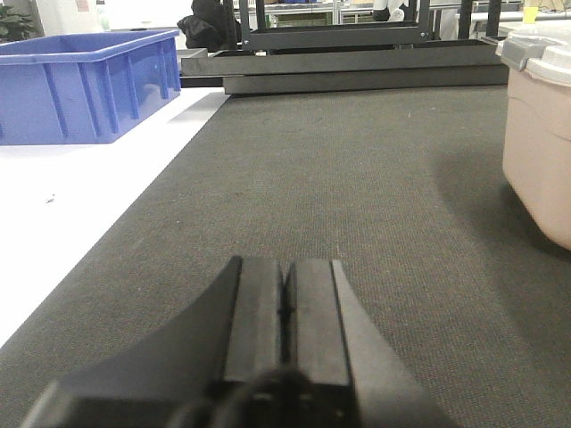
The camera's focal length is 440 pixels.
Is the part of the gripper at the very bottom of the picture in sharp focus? No, the dark part at the very bottom is blurry.
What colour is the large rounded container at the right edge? It is a pale pinkish beige, with a whitish top.
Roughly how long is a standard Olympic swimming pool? 50 metres
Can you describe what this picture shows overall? The view looks across a flat, dark, textured surface with a bright white strip along its left side. An open plastic crate sits at the upper left, and a rounded, bulky container is partly in view on the right. Dark rails and assorted items run along the back, and the gripper pokes in from the bottom.
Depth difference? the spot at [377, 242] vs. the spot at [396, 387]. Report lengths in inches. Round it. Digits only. 13
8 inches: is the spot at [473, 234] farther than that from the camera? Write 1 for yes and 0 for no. 1
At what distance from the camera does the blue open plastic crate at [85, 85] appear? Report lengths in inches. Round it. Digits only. 30
